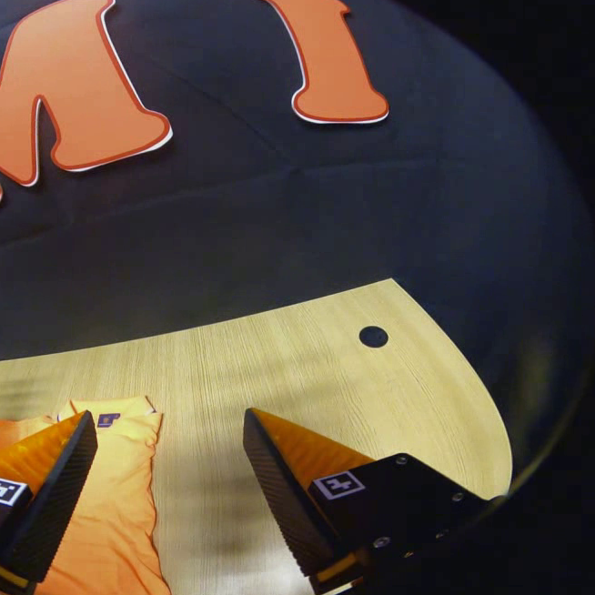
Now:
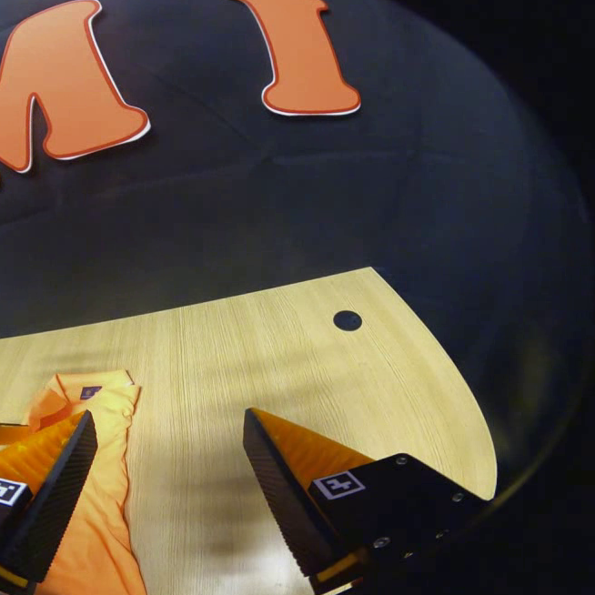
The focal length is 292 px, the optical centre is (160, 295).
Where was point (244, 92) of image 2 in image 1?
[272, 97]
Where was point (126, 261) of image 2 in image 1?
[143, 280]
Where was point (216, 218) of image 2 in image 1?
[241, 234]
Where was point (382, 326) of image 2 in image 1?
[406, 339]
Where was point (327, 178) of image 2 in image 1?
[354, 190]
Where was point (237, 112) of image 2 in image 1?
[266, 119]
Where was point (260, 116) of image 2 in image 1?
[290, 124]
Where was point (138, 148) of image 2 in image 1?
[157, 159]
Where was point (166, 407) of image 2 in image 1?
[191, 434]
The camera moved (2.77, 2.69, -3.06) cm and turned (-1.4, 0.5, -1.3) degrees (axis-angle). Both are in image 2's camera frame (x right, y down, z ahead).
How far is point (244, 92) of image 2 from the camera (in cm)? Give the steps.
Match in image 1: (272, 97)
Lens distortion: too large to triangulate
Depth by eye ≈ 27.1 cm
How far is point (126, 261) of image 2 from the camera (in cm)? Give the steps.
Match in image 1: (143, 280)
Lens distortion: small
With the camera's turn undone = (143, 280) rotated by (1.4, -0.5, 1.3) degrees = (141, 272)
Shift in x = 141 - 126 = 15 px
Pixels from centre = 141 - 160 = -19 px
Depth = (focal length · move right - pixels from centre · move ahead) / shift = (292 · 2.77 - (-19) · (-3.06)) / 15 = (808.84 - 58.14) / 15 = 750.7 / 15 = 50.0 cm
